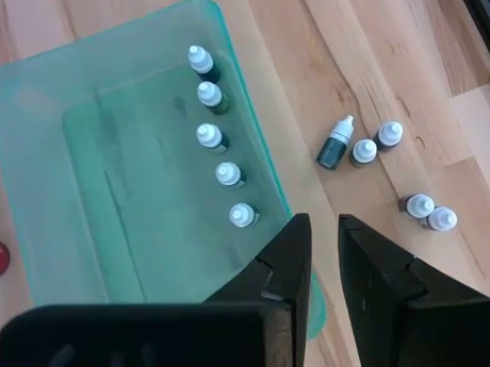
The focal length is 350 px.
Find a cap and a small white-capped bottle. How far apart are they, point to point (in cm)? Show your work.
Cap: pixel (200, 60), depth ≈ 27.8 cm
Small white-capped bottle: pixel (212, 138), depth ≈ 27.1 cm
Gap in the image plane ≈ 6.5 cm
Depth gap = 27.8 - 27.1 = 0.7 cm
Straight-line distance = √(gap in the image plane² + depth gap²) = √(6.5² + 0.7²) = 6.5 cm
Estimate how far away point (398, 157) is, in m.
0.299
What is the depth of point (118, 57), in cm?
31.5
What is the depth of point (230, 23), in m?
0.323
